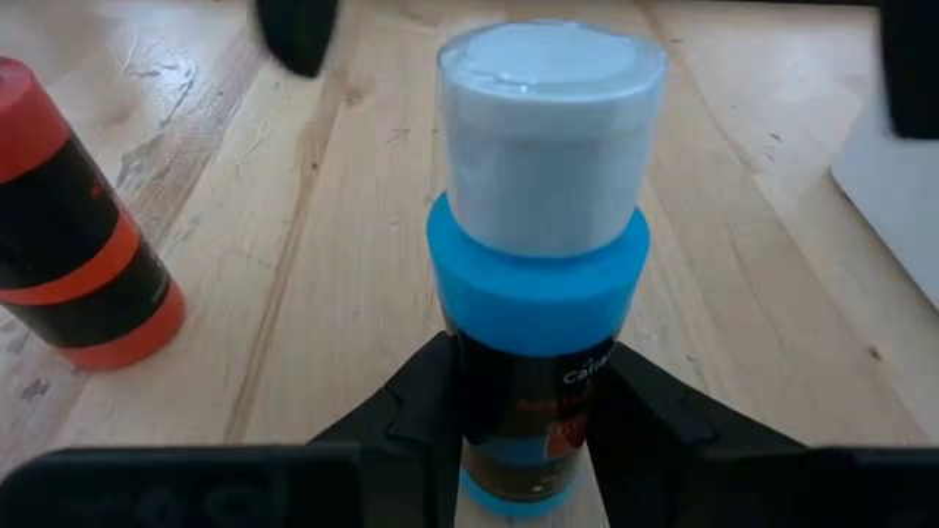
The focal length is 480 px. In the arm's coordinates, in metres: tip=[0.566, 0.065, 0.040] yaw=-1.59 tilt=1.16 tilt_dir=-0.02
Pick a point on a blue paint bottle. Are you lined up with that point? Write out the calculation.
Blue paint bottle: at (536, 222)
Where the gripper would land, going straight down: (519, 347)
Error right in the image ≈ -0.004 m
Error up in the image ≈ -0.021 m (measured parallel to the ground, though from here the point appears above the landing spot)
Image right, in the arm's axes = (cos(yaw), sin(yaw)) = (cos(-1.59), sin(-1.59)) = (-0.019, -1.000)
Image up, in the arm's axes = (-sin(yaw), cos(yaw)) = (1.000, -0.019)
Move = error right × image right + error up × image up = -0.004 × (-0.019, -1.000) + (-0.021) × (1.000, -0.019) = (-0.021, 0.004) m
Target = tip + move = (0.566, 0.065) + (-0.021, 0.004) = (0.545, 0.069) m
Distance to move = √((-0.021)² + 0.004²) = 0.021 m
Lined up (within 0.02 m)? 0.021 ≥ 0.02, so no
